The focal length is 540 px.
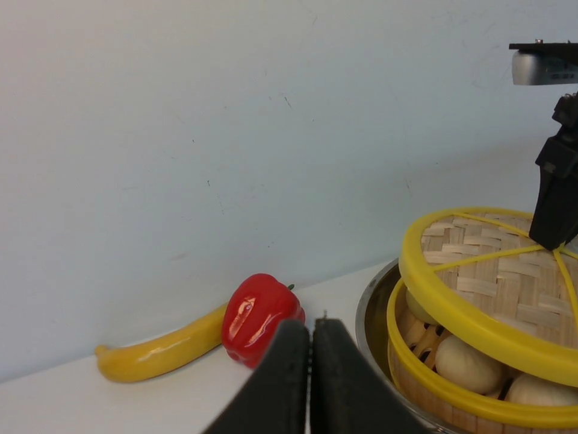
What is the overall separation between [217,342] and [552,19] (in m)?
0.507

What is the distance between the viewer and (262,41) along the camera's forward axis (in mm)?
517

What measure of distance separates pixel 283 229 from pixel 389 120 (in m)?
0.168

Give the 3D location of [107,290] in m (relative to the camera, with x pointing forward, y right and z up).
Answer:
(0.577, -0.191, -0.077)

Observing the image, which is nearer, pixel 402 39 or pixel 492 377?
pixel 492 377

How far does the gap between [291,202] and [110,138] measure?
0.197 metres

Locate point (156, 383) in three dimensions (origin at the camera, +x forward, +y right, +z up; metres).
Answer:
(0.540, -0.130, -0.165)

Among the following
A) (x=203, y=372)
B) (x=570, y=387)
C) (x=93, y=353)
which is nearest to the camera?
(x=570, y=387)

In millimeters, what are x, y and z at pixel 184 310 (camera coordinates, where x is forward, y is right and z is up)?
(615, -118, -106)

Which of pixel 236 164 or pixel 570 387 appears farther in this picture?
pixel 236 164

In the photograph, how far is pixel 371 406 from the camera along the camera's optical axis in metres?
0.080

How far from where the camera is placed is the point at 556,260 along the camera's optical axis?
0.401 meters

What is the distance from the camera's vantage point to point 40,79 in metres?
0.474

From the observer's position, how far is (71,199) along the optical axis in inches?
20.71

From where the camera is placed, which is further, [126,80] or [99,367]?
[99,367]

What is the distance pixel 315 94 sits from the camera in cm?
55.4

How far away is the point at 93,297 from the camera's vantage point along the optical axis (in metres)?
0.576

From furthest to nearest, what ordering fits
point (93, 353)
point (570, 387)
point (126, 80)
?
point (93, 353), point (126, 80), point (570, 387)

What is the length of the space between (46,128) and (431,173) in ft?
1.348

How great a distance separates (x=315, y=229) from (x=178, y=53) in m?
0.241

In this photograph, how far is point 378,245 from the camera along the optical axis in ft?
2.155

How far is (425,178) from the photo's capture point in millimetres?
637

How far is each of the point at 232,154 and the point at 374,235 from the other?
0.204m
